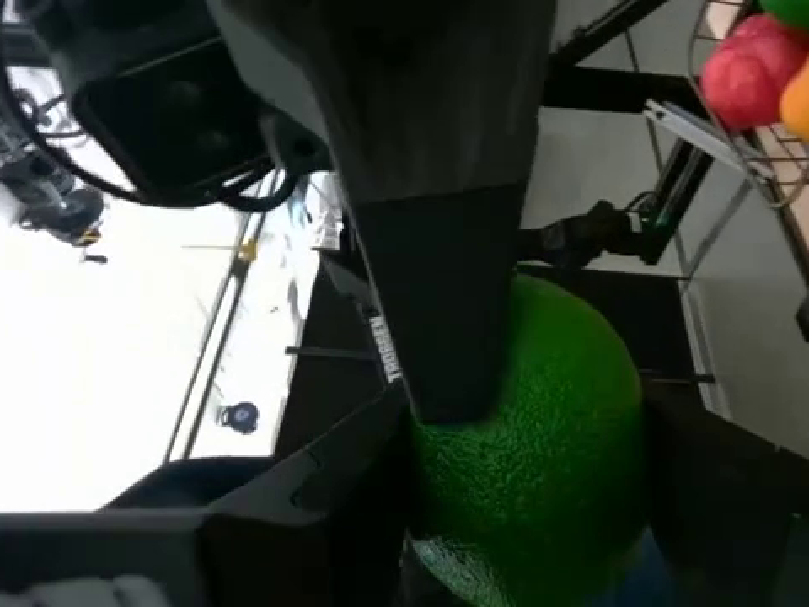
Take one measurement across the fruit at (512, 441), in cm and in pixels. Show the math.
True size ≈ 3.7 cm
Edge pixels: (415, 441), (641, 441)
Apparent size = 641 - 415 = 226 px
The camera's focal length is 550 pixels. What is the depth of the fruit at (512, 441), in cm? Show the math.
Distance = focal length · true size / apparent size = 550 · 3.7 / 226 = 9.0 cm
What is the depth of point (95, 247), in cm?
287.0
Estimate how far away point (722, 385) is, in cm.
222.6
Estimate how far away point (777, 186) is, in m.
0.530
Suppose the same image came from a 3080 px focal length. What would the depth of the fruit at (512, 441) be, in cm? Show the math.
Distance = focal length · true size / apparent size = 3080 · 3.7 / 226 = 50.4 cm
